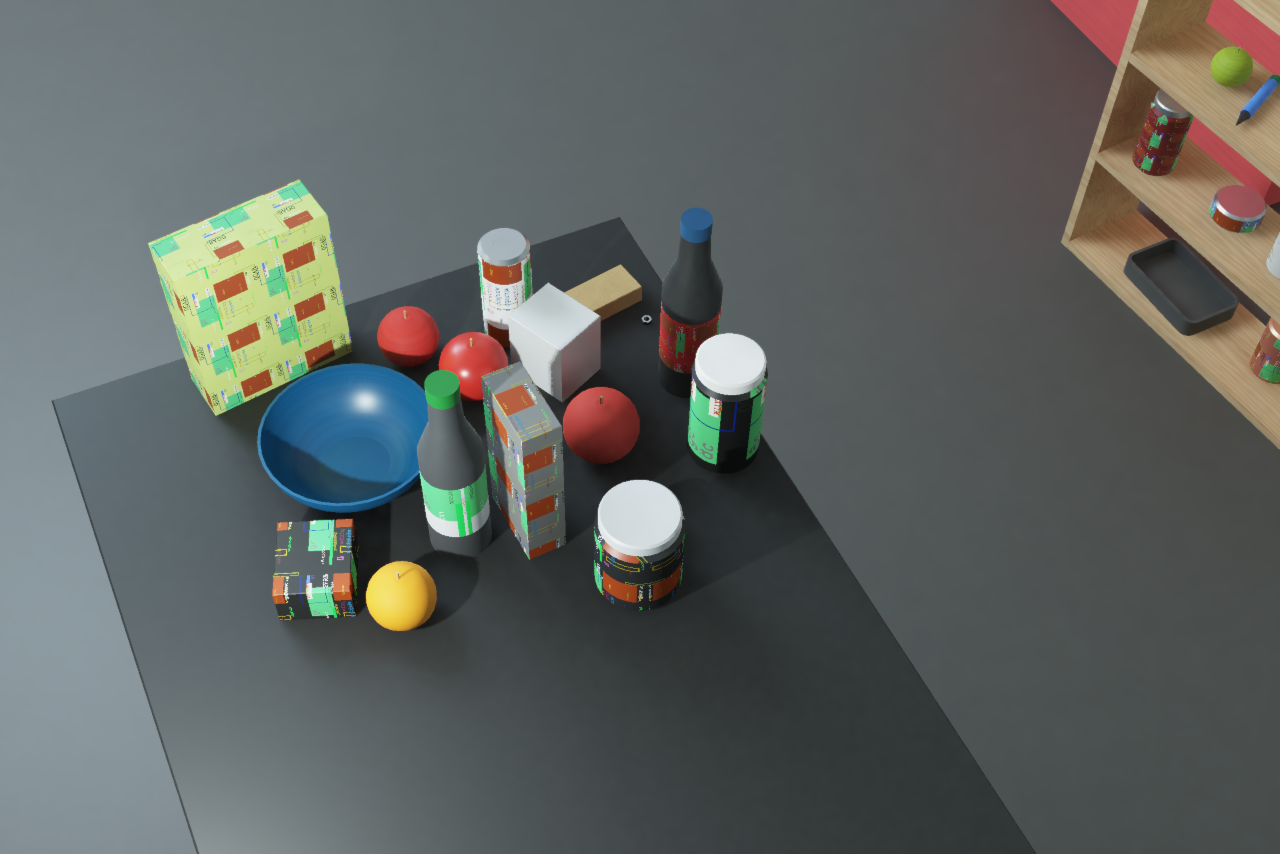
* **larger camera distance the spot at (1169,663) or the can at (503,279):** The spot at (1169,663)
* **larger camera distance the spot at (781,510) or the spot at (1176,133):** The spot at (1176,133)
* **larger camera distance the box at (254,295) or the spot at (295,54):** The spot at (295,54)
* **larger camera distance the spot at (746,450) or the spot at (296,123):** The spot at (296,123)
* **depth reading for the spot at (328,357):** 167 cm
